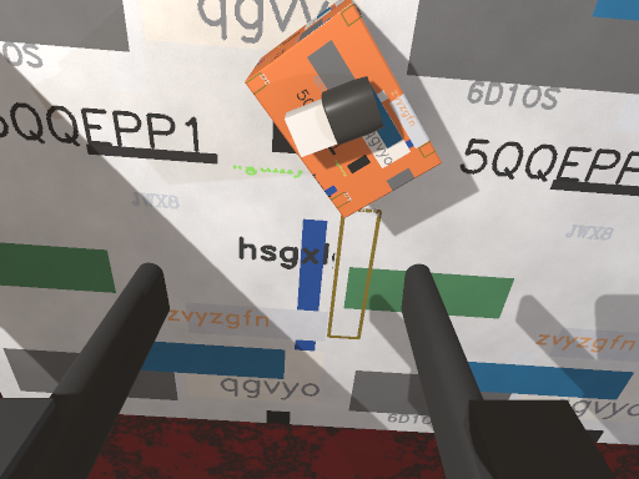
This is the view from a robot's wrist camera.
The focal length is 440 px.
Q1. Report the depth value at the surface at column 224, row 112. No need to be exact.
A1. 0.25 meters

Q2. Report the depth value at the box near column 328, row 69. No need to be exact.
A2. 0.18 meters

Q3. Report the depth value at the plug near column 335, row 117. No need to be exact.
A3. 0.17 meters

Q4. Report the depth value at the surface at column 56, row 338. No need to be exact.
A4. 0.35 meters

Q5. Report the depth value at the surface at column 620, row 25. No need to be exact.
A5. 0.23 meters

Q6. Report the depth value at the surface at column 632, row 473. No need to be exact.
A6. 1.78 meters

